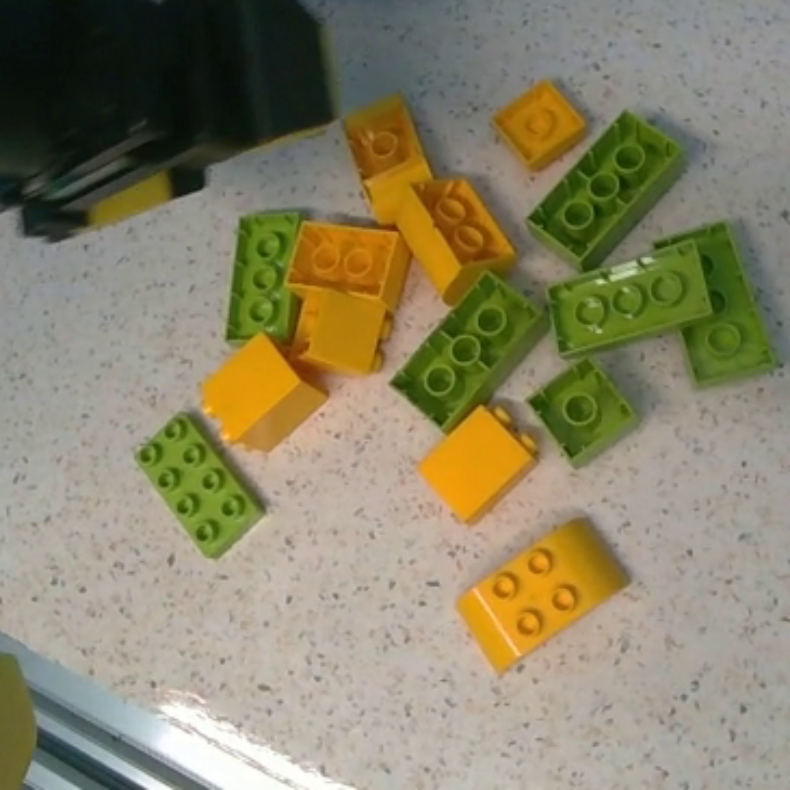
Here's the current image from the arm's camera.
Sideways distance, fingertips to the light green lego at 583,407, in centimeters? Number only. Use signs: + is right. 5.7
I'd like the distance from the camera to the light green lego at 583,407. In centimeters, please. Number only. 34.0
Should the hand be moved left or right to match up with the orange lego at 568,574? right
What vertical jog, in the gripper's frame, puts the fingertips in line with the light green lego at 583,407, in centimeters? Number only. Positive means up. -8.9
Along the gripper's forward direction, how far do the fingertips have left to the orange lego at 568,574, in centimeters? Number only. 18.5
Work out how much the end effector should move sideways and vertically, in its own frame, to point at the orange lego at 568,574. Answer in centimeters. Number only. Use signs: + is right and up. [4.8, -13.4]
